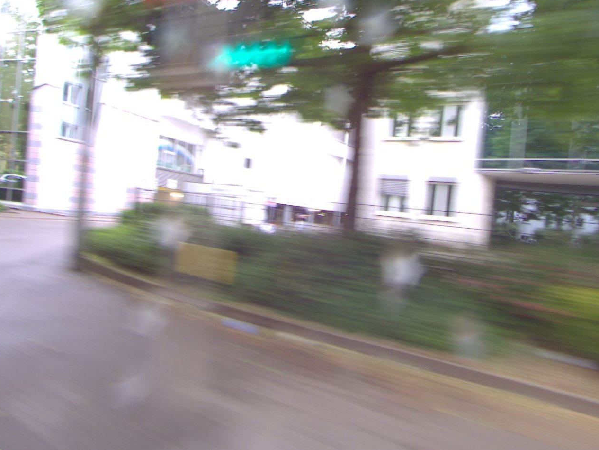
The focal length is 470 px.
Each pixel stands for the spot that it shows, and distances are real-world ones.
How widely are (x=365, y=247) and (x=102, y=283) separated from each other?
401cm

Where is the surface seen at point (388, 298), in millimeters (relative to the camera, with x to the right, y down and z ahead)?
(1055, 832, 5471)

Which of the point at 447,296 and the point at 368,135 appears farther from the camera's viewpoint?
the point at 368,135

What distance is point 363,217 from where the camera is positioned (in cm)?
677

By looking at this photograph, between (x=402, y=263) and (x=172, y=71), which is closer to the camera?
(x=172, y=71)

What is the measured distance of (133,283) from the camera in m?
7.07

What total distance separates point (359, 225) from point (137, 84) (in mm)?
4021

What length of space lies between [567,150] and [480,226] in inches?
428

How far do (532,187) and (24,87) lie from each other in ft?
79.0

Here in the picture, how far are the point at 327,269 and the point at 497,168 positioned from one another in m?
13.3

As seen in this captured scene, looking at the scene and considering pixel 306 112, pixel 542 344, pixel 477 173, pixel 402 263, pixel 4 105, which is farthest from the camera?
pixel 4 105

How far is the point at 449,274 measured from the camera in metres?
6.11

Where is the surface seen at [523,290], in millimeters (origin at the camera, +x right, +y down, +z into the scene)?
(2505, 700, 5133)

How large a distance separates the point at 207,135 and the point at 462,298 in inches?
163

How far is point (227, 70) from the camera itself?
278cm

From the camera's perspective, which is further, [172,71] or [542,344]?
[542,344]

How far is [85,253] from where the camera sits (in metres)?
7.93

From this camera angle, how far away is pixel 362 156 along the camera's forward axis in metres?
6.78

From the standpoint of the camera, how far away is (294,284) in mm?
5956

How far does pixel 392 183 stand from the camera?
21.0 m

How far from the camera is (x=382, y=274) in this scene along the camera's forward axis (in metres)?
5.80

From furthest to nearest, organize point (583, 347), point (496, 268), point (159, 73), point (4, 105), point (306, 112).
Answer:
point (4, 105) → point (306, 112) → point (496, 268) → point (583, 347) → point (159, 73)

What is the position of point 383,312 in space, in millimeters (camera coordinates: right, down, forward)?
(983, 982, 5403)
